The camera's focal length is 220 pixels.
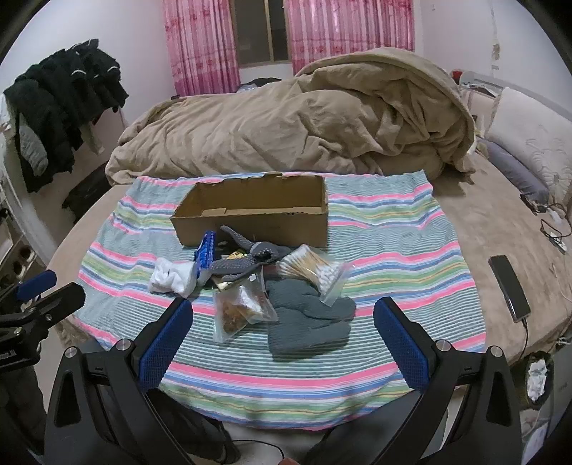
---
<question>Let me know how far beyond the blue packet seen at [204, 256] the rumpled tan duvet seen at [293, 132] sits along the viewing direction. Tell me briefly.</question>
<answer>The rumpled tan duvet seen at [293, 132] is 19.0 cm farther back.</answer>
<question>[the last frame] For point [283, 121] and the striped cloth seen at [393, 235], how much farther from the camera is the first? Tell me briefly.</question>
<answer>Approximately 13.1 cm.</answer>
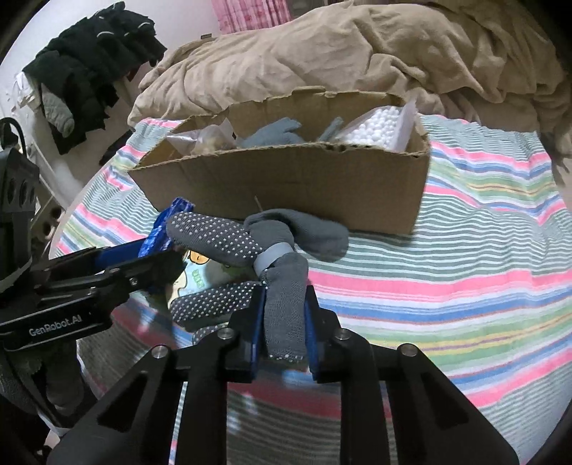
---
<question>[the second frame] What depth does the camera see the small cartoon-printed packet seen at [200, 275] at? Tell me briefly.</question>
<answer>I'd say 13.2 cm.</answer>
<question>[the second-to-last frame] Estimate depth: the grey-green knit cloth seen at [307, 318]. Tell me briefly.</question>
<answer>Its depth is about 24.5 cm.</answer>
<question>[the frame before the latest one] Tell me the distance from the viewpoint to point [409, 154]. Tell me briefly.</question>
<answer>Point [409, 154] sits about 49.9 cm away.</answer>
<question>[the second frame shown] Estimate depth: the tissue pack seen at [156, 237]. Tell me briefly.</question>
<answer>The camera is 13.4 cm from the tissue pack seen at [156, 237].</answer>
